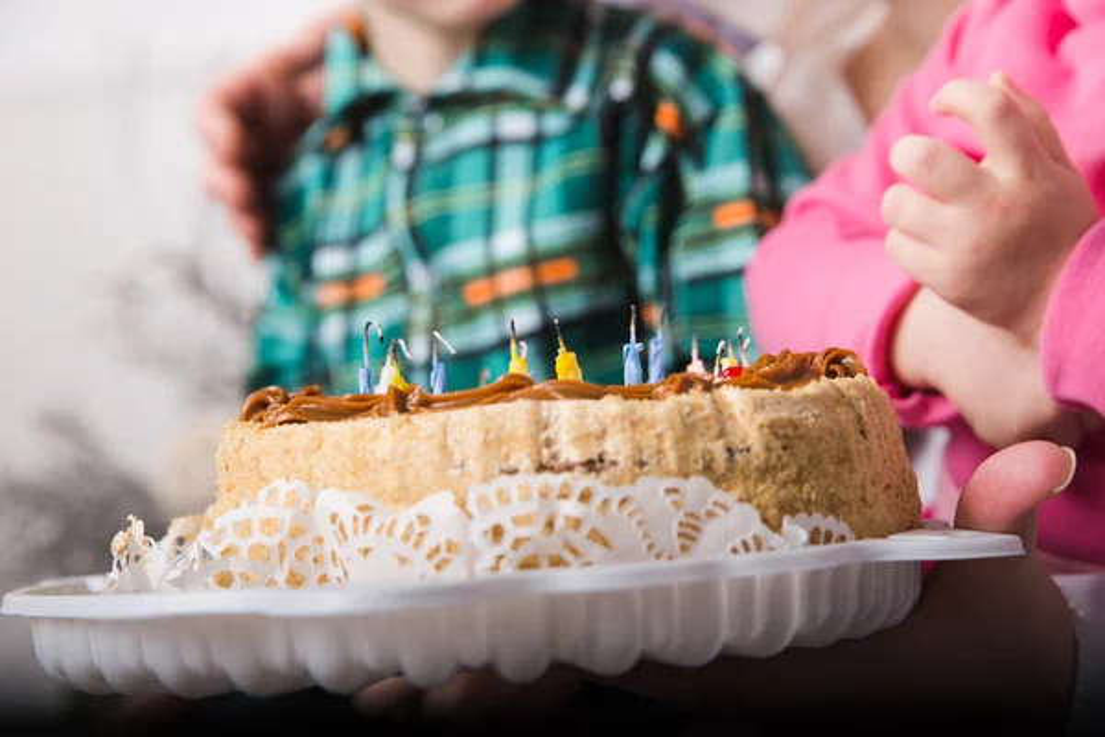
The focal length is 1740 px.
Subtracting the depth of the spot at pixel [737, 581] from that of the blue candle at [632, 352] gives 13.3 cm.
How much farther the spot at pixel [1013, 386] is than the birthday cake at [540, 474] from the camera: 15.3 cm.
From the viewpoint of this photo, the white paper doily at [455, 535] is 52.1 cm away.
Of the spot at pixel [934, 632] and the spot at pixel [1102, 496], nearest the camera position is the spot at pixel [934, 632].
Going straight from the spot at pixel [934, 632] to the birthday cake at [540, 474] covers 16.5 cm.
